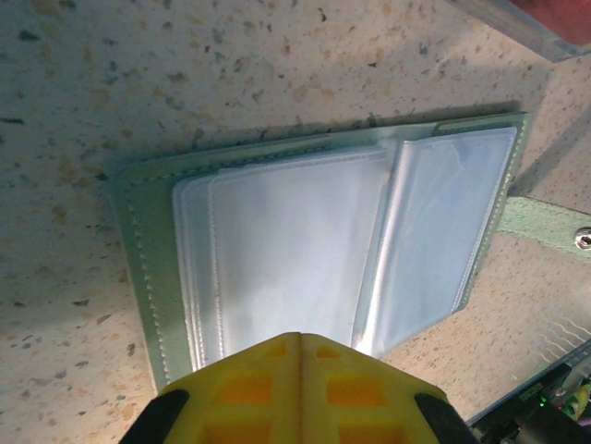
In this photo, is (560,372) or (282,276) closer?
(282,276)

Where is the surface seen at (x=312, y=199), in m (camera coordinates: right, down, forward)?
(0.005, -0.006, 0.101)

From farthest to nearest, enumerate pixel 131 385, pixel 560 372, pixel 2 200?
pixel 560 372
pixel 131 385
pixel 2 200

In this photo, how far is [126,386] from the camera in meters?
0.10

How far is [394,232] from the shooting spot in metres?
0.13

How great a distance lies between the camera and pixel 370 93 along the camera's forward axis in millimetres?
106

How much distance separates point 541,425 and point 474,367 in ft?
0.62

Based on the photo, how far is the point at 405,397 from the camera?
0.206 ft

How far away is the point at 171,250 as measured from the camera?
3.41 inches

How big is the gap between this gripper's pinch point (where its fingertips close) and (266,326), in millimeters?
23

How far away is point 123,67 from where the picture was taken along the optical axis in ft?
0.23

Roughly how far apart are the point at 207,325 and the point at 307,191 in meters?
0.05

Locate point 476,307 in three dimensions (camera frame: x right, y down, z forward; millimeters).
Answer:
(112, 53, 221)

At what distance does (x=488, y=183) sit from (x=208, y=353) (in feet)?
0.41

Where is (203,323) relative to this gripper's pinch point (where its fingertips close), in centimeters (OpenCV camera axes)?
(-2.7, -0.6, 0.7)

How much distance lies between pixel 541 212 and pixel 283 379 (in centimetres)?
16.3

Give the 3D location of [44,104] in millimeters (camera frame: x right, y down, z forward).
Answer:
(-47, -22, 67)

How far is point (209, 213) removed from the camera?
0.282 feet

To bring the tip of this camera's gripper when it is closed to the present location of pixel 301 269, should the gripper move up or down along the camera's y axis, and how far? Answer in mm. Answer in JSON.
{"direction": "up", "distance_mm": 20}

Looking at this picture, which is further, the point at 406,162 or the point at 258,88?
the point at 406,162

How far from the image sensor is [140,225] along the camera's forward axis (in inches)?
3.21

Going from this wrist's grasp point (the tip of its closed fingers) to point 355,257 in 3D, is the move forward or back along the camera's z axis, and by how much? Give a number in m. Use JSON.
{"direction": "forward", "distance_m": 0.029}

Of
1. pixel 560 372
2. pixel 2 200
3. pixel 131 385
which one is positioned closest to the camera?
pixel 2 200

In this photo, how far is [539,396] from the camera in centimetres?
40.1

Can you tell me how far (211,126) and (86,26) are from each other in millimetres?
30

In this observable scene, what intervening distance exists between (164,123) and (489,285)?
8.24 inches

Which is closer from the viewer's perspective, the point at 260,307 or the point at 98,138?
the point at 98,138
